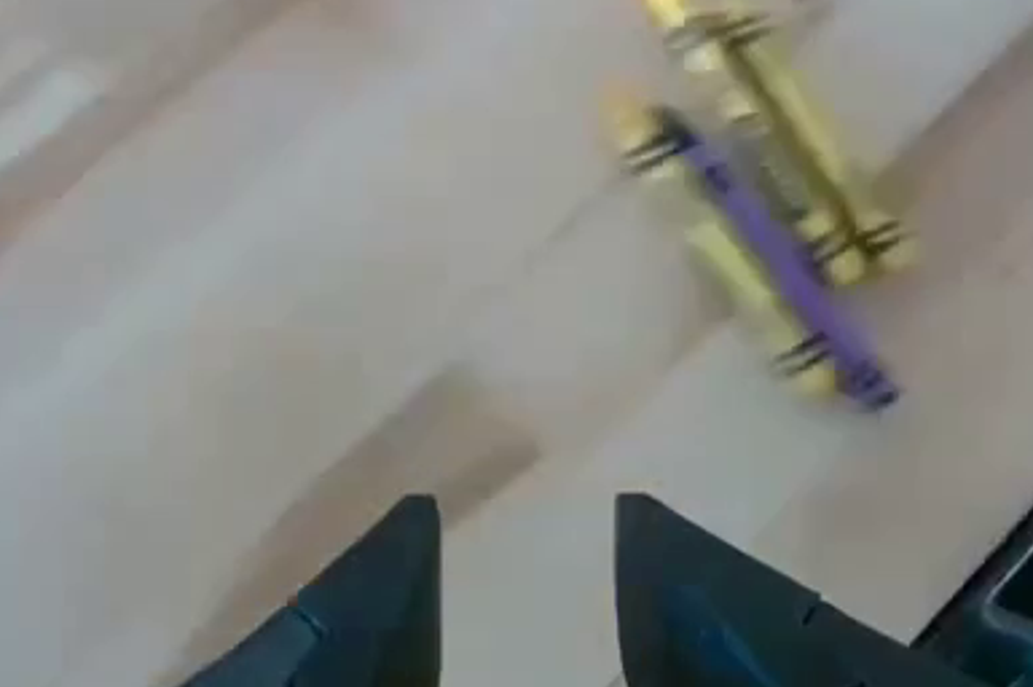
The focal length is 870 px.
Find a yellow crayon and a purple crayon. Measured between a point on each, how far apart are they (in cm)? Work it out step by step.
Yellow crayon: at (798, 344), depth ≈ 21.8 cm
Purple crayon: at (760, 232), depth ≈ 21.7 cm
Offset in the image plane ≈ 3.0 cm
Depth offset = 21.8 - 21.7 = 0.1 cm
Distance = √(offset in the image plane² + depth offset²) = √(3.0² + 0.1²) = 3.0 cm
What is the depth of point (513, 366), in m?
0.20
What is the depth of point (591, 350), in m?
0.21
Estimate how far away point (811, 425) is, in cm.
21.8
